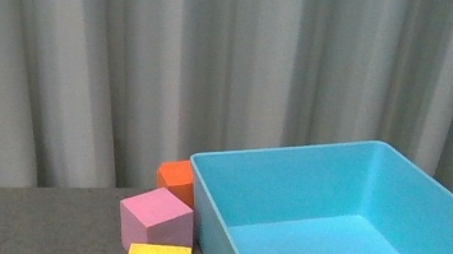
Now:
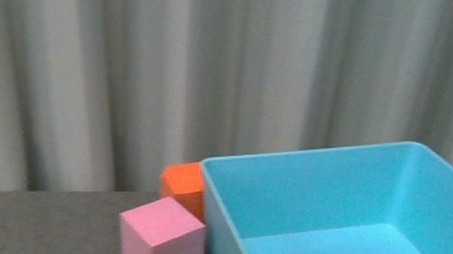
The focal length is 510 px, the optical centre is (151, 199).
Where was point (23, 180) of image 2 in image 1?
[34, 178]
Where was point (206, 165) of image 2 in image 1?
[195, 159]
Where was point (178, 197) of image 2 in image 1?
[171, 188]
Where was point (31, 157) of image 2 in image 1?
[41, 157]
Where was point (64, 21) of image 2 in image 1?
[72, 35]
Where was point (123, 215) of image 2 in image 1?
[122, 202]
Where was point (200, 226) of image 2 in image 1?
[190, 211]
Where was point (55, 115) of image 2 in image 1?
[63, 118]
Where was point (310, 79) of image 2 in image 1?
[289, 87]
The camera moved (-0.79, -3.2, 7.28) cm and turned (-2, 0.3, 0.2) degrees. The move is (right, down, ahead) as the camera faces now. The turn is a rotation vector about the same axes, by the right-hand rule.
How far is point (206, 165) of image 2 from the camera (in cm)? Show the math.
In image 1: (195, 159)
Lens distortion: small
With the camera's turn undone = (195, 159) rotated by (2, -0.3, -0.2) degrees = (192, 141)
Parallax in y = 141 − 165 = -24 px
Pixels from centre = 141 − 199 = -58 px
Depth = (focal length × move down − pixels from centre × move ahead) ÷ parallax = (510 × (-3.2) − (-58) × 7.28) ÷ (-24) = (-1632 − (-422.24)) ÷ (-24) = -1209.76 ÷ (-24) = 50.4 cm
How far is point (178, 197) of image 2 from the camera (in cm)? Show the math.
In image 1: (171, 188)
Lens distortion: small
With the camera's turn undone = (171, 188) rotated by (2, -0.3, -0.2) degrees = (168, 170)
Parallax in y = 170 − 197 = -27 px
Pixels from centre = 170 − 199 = -29 px
Depth = (focal length × move down − pixels from centre × move ahead) ÷ parallax = (510 × (-3.2) − (-29) × 7.28) ÷ (-27) = (-1632 − (-211.12)) ÷ (-27) = -1420.88 ÷ (-27) = 52.6 cm
